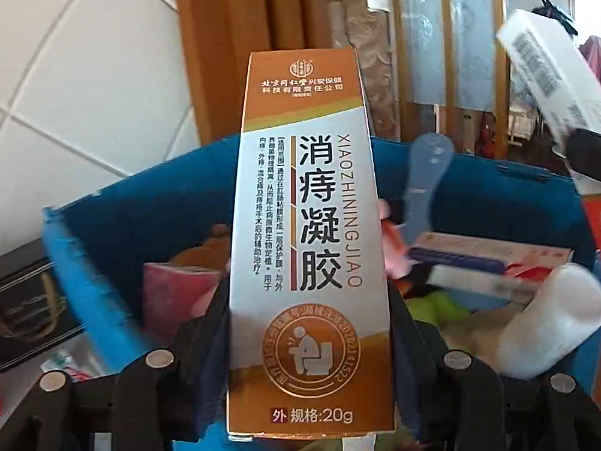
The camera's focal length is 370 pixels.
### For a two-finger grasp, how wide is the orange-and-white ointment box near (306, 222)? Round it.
5 cm

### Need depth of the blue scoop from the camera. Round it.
39 cm

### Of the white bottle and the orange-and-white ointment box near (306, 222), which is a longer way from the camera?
the white bottle

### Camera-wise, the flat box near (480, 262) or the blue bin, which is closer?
the flat box

